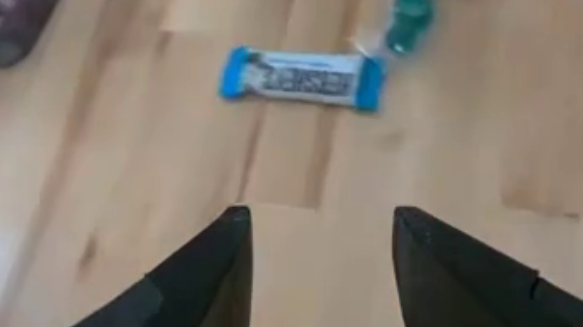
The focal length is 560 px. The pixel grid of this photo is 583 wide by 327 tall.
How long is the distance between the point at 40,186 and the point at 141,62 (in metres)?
0.102

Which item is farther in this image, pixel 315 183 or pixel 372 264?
pixel 315 183

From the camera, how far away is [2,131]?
0.369m

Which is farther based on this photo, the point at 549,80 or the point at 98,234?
the point at 98,234

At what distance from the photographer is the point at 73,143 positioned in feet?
1.150

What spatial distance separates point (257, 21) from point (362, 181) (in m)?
0.132

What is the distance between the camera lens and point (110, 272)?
0.307m

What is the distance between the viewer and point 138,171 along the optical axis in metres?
0.330

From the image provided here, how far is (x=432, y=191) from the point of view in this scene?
28.3 centimetres

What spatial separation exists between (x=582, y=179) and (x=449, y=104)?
0.073 m

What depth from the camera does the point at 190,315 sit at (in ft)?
0.214

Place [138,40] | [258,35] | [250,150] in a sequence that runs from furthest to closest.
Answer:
[138,40] > [258,35] > [250,150]

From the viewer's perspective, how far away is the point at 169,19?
0.374 m

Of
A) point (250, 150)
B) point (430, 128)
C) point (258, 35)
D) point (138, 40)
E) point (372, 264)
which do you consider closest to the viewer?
point (372, 264)

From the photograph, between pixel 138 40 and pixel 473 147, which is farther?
pixel 138 40

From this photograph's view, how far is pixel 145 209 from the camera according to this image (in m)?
0.318

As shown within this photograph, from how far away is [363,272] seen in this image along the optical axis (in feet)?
0.901

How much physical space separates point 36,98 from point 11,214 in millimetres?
83

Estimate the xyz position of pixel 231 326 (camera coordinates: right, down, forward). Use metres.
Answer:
(-0.009, 0.024, 0.084)

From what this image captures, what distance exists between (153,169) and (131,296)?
26.6 centimetres

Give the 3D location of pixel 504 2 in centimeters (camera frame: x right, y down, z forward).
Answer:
(12.1, -9.2, 31.6)

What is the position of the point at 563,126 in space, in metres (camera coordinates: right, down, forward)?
(0.135, -0.019, 0.280)

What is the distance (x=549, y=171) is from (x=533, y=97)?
0.041m
